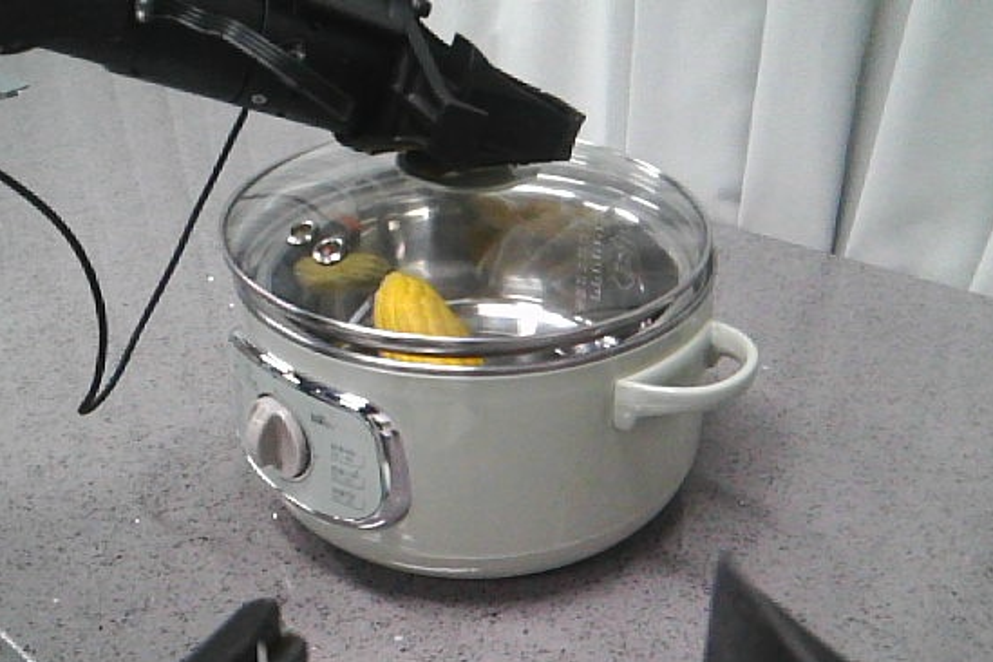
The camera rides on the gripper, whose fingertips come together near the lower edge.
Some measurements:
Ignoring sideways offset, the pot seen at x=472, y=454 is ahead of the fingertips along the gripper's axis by 243 millimetres.
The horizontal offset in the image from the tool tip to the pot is 9 millimetres left.
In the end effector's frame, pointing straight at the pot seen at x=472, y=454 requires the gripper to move down.
